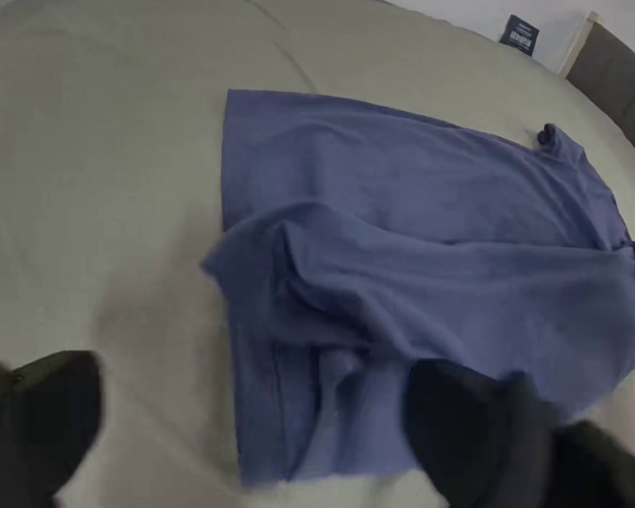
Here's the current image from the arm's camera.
Of the two, the surface at (310, 362) and the surface at (482, 58), the one nearest the camera is the surface at (310, 362).
Of the two, the surface at (434, 321) and the surface at (485, 244), the one nearest the camera is the surface at (434, 321).
Of the two, the surface at (369, 130) and the surface at (423, 251), the one nearest the camera is the surface at (423, 251).
The surface at (52, 135) sits 19cm from the camera.
Taking depth into account, the surface at (434, 321) and the surface at (482, 58) are 71cm apart.
